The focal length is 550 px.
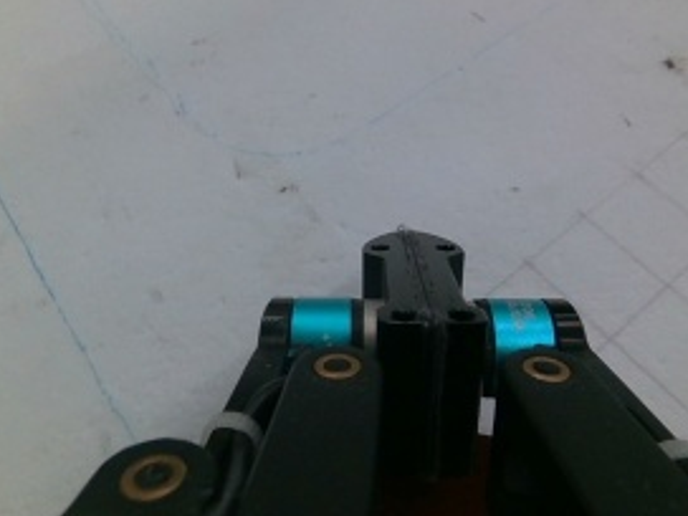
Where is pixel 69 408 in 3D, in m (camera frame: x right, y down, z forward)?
(-0.058, 0.032, 0.118)

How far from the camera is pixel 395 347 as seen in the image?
0.247 ft

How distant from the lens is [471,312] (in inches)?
3.00

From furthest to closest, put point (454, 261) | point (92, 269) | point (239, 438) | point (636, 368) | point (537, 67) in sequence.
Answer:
point (537, 67), point (92, 269), point (636, 368), point (454, 261), point (239, 438)

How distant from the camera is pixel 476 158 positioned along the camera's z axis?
14.3 cm

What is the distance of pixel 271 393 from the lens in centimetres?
7.3

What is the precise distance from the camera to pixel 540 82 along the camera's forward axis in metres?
0.15

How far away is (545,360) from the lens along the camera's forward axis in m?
0.07

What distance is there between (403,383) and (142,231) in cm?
8.9

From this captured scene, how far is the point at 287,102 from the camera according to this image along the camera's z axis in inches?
6.21

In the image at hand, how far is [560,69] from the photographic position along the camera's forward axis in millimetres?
157

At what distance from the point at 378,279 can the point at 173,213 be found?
0.07m

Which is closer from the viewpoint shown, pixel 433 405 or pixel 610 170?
pixel 433 405

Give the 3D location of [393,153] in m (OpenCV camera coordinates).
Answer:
(0.013, -0.028, 0.146)

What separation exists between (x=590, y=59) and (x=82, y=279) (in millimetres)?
152

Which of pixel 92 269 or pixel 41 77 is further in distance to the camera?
pixel 41 77

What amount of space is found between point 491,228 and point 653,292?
3.8 cm

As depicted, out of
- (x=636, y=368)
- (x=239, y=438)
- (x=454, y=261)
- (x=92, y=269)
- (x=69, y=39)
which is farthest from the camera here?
(x=69, y=39)

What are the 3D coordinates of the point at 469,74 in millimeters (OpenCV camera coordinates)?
(36, -53, 158)

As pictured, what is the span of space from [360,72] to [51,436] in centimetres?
12.3

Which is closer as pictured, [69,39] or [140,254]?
[140,254]

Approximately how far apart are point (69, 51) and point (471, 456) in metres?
0.17

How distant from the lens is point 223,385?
0.12 m
